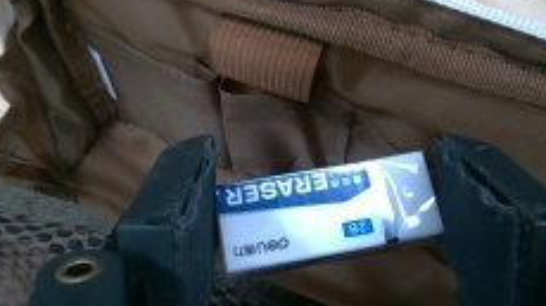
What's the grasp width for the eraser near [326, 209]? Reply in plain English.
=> Maybe 1.4 centimeters.
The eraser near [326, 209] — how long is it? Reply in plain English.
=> Estimated 3.7 centimeters.
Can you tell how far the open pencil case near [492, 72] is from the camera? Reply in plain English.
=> Approximately 10.0 centimeters.
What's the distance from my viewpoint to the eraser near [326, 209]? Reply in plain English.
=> About 8.7 centimeters.
